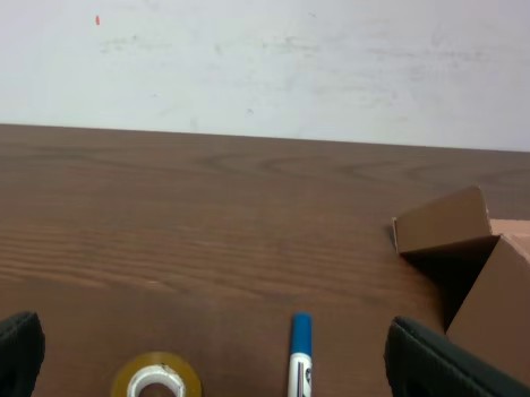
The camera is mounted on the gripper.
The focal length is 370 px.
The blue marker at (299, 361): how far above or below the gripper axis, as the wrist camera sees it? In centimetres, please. 13.3 down
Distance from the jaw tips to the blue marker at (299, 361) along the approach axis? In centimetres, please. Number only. 10.5
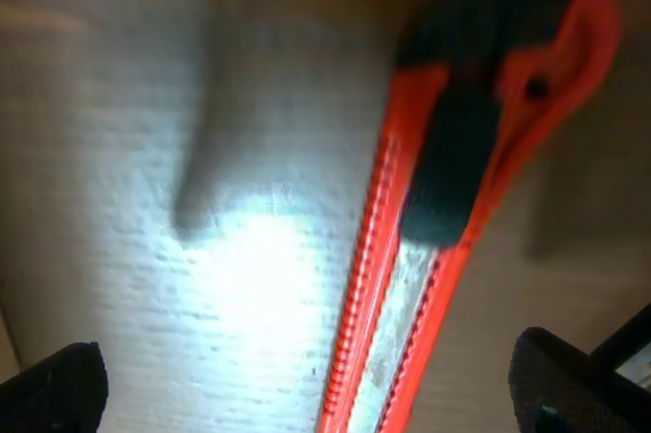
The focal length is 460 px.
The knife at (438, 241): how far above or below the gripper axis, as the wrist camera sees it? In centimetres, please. 2.3 up
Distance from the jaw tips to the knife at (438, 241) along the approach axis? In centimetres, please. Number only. 1.7
